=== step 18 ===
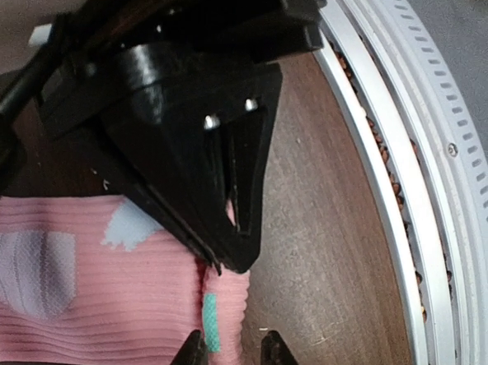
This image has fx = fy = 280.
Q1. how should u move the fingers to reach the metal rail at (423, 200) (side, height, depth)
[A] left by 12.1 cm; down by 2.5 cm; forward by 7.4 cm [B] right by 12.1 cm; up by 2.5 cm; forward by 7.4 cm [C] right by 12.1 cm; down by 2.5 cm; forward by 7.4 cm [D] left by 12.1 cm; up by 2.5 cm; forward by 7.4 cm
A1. B

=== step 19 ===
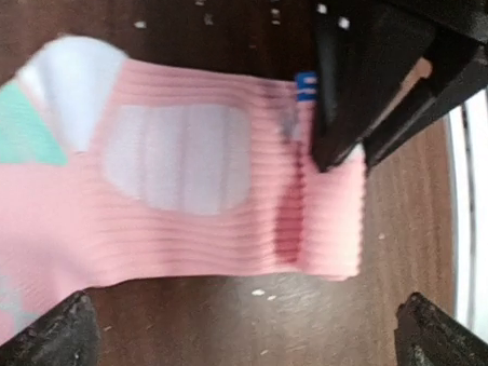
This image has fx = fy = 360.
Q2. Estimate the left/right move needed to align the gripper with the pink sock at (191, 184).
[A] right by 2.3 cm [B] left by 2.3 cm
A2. B

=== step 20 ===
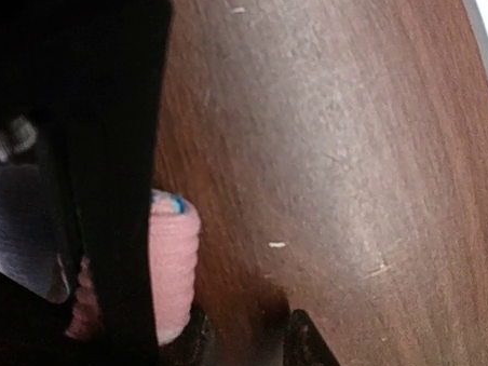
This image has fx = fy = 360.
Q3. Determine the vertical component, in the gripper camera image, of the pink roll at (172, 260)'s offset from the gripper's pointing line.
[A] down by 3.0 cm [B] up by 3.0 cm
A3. B

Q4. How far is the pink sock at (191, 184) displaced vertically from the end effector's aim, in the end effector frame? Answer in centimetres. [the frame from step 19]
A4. Up by 0.7 cm.

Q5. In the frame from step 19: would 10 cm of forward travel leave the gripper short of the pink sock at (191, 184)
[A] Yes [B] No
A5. B

